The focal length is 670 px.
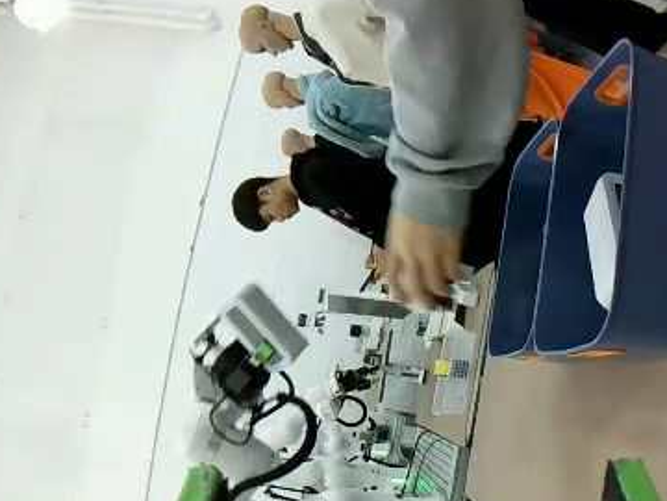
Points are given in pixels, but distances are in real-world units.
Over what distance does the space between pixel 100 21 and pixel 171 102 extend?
2.956 ft

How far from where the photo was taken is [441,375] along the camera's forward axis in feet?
8.64

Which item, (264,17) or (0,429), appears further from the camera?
(0,429)

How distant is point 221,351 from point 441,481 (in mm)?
1620

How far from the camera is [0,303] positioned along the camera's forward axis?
445.1 centimetres

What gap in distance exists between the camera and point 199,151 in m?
5.12

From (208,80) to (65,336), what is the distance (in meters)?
2.26

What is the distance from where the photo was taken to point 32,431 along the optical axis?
175.99 inches

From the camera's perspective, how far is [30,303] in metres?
4.54

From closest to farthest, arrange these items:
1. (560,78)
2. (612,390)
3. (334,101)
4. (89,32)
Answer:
1. (612,390)
2. (560,78)
3. (334,101)
4. (89,32)

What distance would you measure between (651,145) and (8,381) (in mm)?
4828

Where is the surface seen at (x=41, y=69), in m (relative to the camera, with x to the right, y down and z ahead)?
(-2.240, -1.395, 4.700)

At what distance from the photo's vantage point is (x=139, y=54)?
5.03m

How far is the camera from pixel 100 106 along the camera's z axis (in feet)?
15.96

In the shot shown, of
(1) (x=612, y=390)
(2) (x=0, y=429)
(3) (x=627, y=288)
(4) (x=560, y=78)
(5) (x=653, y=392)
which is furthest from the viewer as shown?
(2) (x=0, y=429)

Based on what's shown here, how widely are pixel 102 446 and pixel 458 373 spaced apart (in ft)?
10.74

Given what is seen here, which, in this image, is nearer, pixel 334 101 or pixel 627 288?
pixel 627 288

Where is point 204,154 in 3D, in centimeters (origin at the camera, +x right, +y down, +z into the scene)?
(-100.4, -74.4, 513.2)

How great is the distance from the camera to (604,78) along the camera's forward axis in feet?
2.05

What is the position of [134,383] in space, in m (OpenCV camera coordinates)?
(-1.497, 0.966, 4.800)

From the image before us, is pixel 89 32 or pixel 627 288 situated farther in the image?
pixel 89 32

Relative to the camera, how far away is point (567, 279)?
675mm

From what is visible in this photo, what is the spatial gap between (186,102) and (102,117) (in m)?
0.67
